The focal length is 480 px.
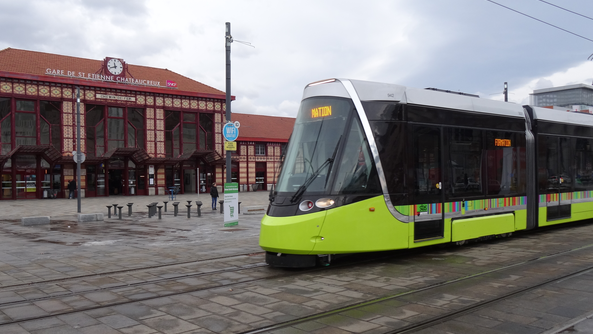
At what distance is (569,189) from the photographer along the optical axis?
1317 cm

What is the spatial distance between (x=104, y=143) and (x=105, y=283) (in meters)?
34.4

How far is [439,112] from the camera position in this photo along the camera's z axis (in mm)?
9568

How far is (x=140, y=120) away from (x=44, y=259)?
3284cm

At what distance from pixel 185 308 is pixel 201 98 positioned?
130ft

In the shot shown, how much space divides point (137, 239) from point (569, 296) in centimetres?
1057

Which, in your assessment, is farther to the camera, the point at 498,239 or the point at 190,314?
the point at 498,239

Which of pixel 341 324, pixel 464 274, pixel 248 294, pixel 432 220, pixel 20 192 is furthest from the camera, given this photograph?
pixel 20 192

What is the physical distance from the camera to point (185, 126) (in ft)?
142

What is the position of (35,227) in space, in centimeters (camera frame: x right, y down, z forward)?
(-936, 217, 1687)

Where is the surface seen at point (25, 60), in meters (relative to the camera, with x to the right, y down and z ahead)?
(-21.18, -8.36, 37.09)

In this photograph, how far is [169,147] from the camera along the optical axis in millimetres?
42518

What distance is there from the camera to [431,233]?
9.23m

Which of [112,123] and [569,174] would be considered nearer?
[569,174]

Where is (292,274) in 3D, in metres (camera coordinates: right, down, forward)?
(-0.07, 1.76, 7.80)

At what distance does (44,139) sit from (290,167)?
34.1 meters

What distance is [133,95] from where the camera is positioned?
40223 mm

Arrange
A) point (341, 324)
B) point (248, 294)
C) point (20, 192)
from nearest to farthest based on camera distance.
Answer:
point (341, 324) → point (248, 294) → point (20, 192)

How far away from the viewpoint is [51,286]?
7144mm

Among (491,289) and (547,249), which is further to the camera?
(547,249)

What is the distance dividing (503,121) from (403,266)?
4.70m

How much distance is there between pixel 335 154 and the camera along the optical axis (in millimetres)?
8066

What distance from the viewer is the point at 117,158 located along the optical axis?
40.0 meters
